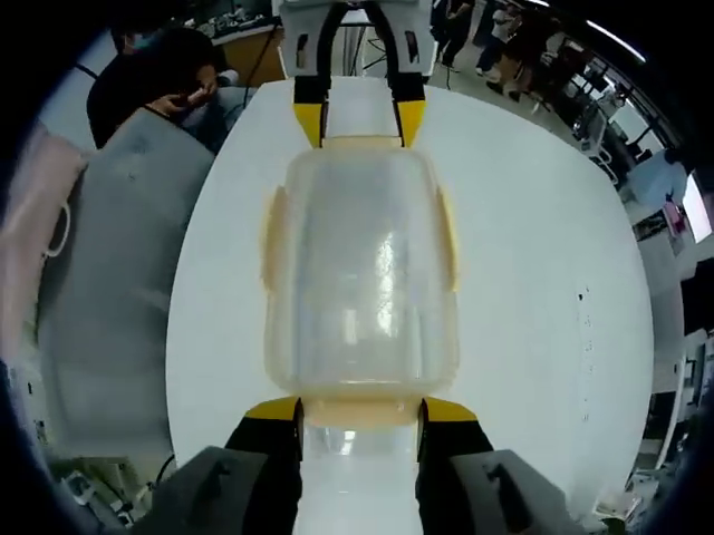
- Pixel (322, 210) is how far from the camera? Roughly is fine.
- 19 cm.
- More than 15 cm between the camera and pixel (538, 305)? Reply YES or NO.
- YES.
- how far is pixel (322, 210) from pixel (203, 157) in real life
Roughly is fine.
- 27 cm.
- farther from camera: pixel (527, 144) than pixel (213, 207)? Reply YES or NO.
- YES.
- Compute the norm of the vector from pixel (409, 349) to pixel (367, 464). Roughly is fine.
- 14 cm.
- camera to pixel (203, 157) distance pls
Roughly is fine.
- 27 cm.
